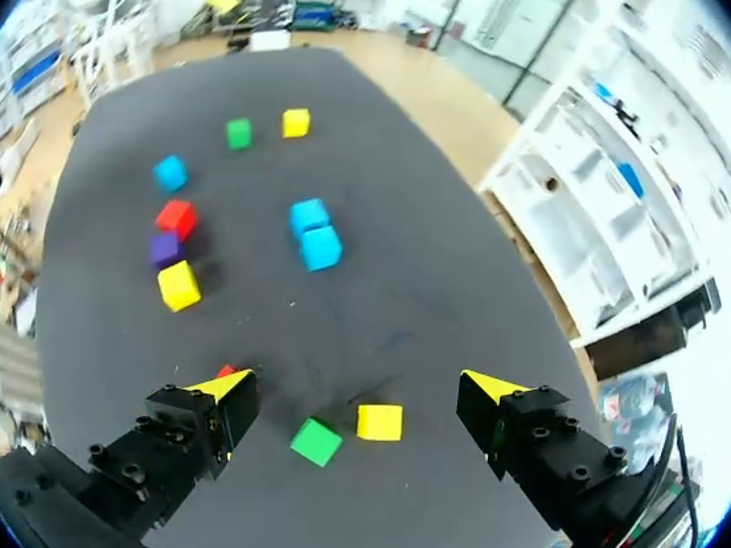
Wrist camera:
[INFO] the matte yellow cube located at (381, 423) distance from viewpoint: 8.1 inches
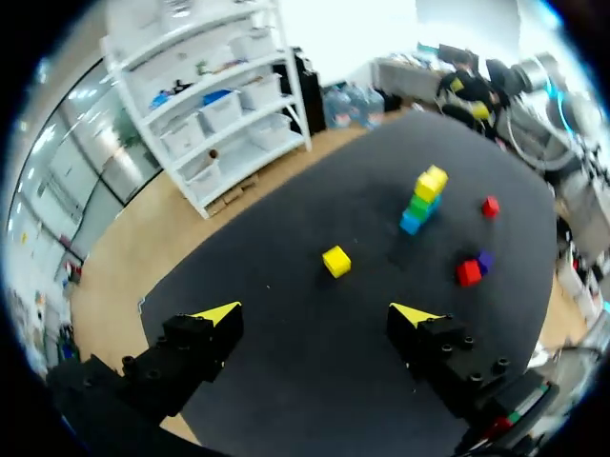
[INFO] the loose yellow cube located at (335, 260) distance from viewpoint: 11.8 inches
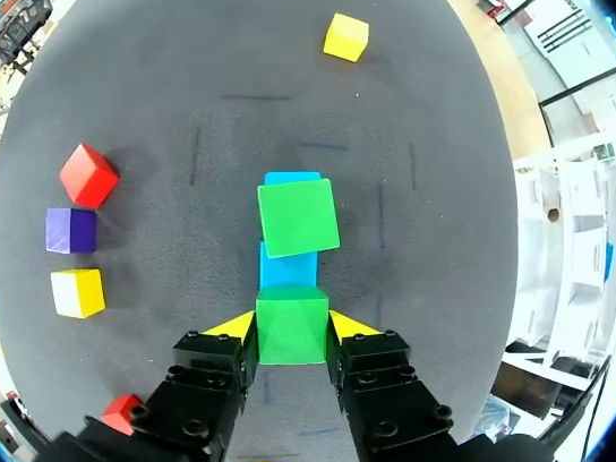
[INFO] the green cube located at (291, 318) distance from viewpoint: 3.7 inches
